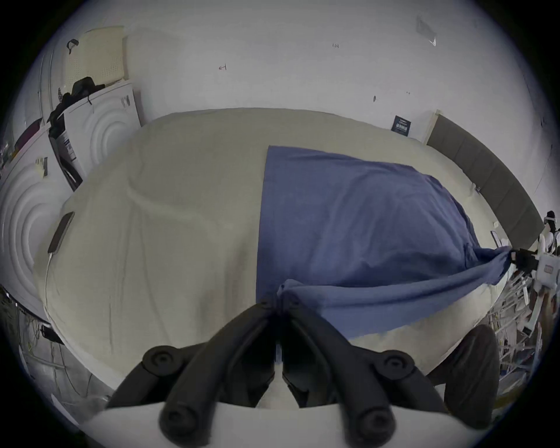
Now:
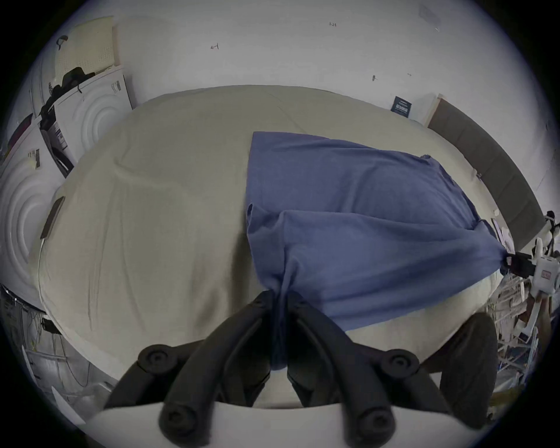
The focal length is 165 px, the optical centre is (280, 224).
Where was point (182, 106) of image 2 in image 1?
[192, 128]
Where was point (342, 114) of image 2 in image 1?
[347, 140]
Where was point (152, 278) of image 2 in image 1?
[185, 310]
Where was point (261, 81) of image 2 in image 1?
[267, 104]
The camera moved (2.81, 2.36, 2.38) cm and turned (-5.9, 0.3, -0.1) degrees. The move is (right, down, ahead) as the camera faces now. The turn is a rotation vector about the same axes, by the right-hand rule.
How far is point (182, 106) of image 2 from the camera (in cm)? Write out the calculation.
In image 1: (192, 128)
Lens distortion: too large to triangulate
Estimated depth: about 44.8 cm
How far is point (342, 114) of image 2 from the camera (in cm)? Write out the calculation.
In image 1: (347, 140)
Lens distortion: too large to triangulate
Estimated depth: about 46.2 cm
